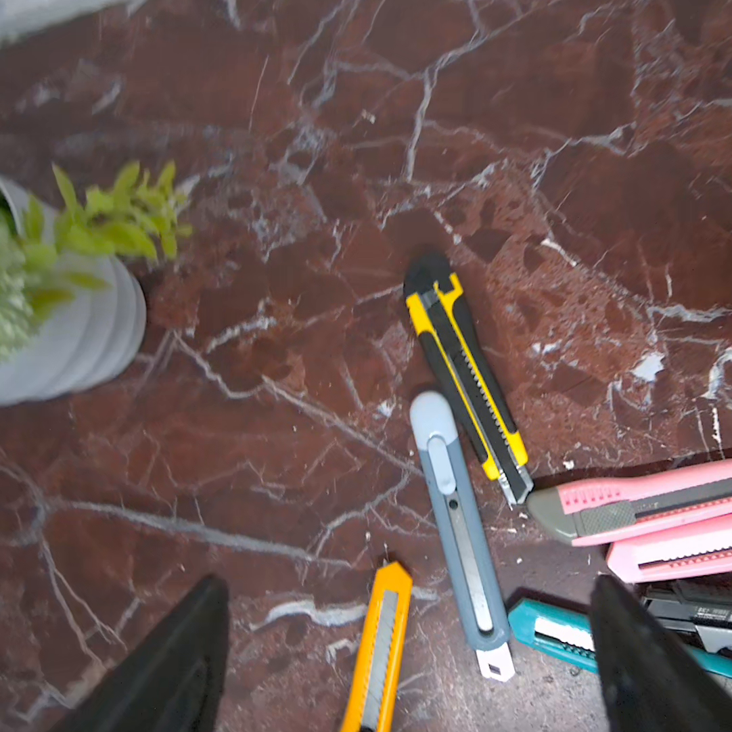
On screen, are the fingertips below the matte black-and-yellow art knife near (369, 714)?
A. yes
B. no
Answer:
B.
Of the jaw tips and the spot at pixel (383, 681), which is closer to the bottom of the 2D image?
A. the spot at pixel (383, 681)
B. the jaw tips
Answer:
A.
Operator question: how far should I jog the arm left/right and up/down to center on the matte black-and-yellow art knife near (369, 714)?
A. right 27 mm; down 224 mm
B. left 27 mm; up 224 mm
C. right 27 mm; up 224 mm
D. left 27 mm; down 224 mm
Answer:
D.
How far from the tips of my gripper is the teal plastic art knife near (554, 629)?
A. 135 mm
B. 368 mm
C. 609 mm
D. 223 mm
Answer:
D.
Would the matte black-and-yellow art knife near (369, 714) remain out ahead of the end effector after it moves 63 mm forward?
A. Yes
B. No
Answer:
A.
